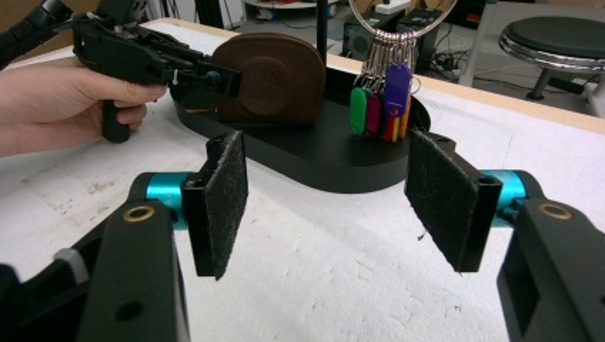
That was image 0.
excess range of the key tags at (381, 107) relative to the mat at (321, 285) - 74 mm
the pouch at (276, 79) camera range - 293 mm
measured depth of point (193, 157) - 300 mm
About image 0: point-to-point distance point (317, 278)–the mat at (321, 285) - 6 mm
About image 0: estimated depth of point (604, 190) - 253 mm
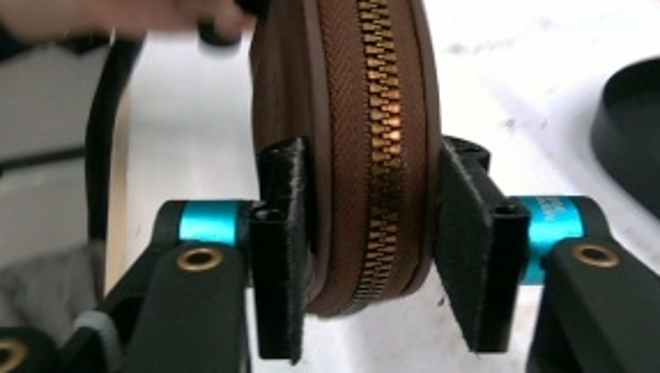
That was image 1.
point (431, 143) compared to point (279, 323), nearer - point (279, 323)
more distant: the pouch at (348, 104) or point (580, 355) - the pouch at (348, 104)
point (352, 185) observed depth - 102 mm
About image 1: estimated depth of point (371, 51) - 102 mm
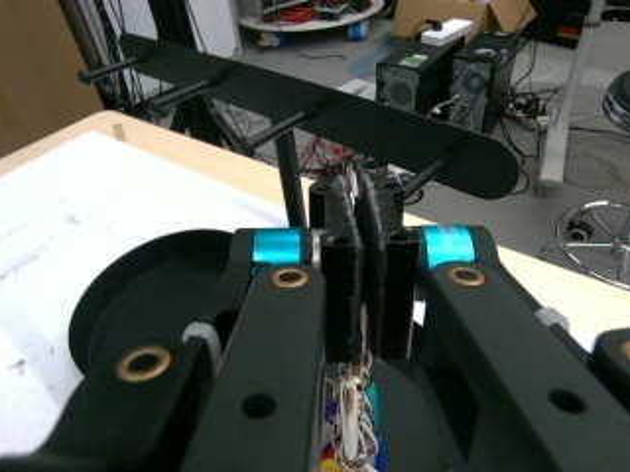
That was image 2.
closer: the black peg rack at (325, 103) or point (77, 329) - the black peg rack at (325, 103)
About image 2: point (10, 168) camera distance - 572 mm
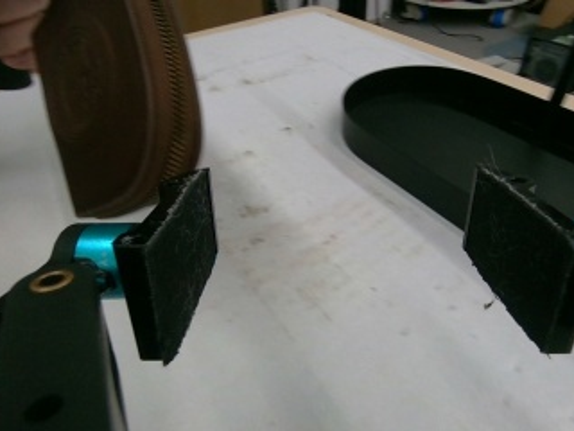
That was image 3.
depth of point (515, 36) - 2273 mm
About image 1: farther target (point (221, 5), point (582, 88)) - point (582, 88)
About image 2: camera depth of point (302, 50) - 2612 mm
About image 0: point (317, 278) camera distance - 203 mm
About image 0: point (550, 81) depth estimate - 1673 mm
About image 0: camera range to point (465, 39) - 2278 mm
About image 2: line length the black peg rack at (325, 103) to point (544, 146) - 1583 mm
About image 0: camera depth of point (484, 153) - 293 mm
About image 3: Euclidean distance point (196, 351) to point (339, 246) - 107 mm
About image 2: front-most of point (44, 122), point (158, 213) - point (158, 213)
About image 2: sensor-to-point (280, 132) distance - 180 mm
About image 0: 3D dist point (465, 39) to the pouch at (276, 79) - 2500 mm
